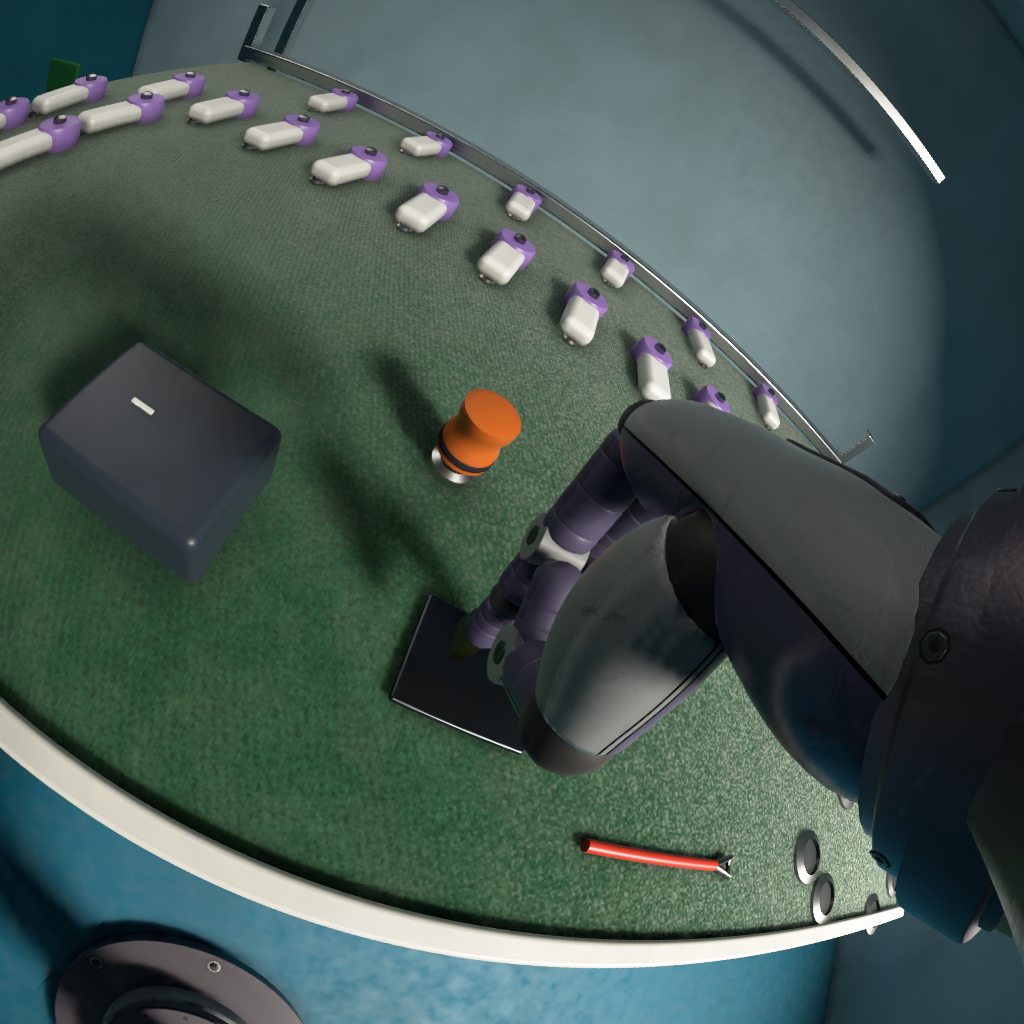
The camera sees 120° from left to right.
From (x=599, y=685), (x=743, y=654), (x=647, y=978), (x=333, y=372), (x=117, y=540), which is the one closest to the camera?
(x=743, y=654)

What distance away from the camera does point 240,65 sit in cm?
73.3

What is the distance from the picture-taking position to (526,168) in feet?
5.405

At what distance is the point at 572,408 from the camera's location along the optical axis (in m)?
0.608

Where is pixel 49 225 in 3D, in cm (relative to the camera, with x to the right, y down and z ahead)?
(-51.1, -31.6, 29.3)

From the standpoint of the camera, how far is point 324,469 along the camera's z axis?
0.369 m

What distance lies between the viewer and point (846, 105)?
107.5cm

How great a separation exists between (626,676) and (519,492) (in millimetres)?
398

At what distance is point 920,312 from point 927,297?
0.084 meters

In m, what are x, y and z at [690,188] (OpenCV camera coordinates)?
(0.710, -1.287, 1.552)

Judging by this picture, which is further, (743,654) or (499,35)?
(499,35)

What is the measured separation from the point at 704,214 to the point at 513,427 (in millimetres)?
1849

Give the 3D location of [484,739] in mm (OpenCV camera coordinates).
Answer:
(-19, 161, 319)

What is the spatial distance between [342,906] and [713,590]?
11.09 inches

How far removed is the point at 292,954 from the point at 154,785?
88.3cm

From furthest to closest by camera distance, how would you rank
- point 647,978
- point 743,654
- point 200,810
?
point 647,978, point 200,810, point 743,654

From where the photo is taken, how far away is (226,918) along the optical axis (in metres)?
0.599

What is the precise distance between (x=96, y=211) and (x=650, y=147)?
186.1 centimetres

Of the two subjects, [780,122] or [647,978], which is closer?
[647,978]

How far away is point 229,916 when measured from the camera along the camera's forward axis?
605mm

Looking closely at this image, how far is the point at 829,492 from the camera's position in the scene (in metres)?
0.062

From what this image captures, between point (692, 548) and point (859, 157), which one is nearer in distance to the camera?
point (692, 548)

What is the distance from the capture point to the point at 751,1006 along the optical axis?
3.175 feet
